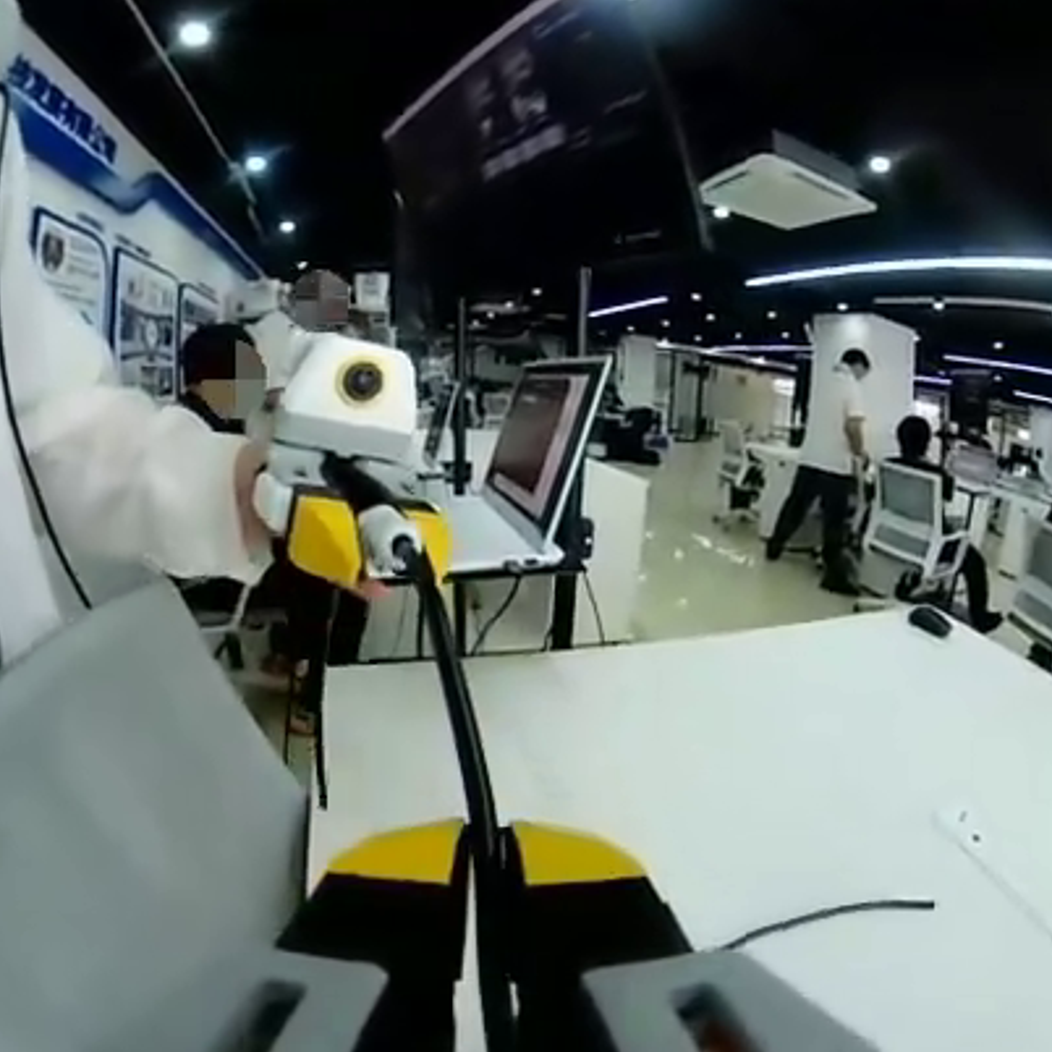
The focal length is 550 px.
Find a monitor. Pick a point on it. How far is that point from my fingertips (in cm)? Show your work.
Where the fingertips would meet: at (510, 829), depth ≈ 12.5 cm
Monitor: at (537, 456), depth ≈ 73.0 cm
Ahead = object depth − fingertip depth = 73.0 − 12.5 = 60.5 cm
Right of the fingertips ≈ 5.4 cm
Down from the fingertips ≈ -22.5 cm
Straight-line distance = √(ahead² + right² + down²) = √(60.5² + 5.4² + (-22.5)²) = 64.8 cm
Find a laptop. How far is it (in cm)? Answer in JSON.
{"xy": [503, 524], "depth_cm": 76.8}
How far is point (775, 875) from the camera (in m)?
0.360
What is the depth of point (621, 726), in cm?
57.4
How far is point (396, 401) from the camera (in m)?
0.290
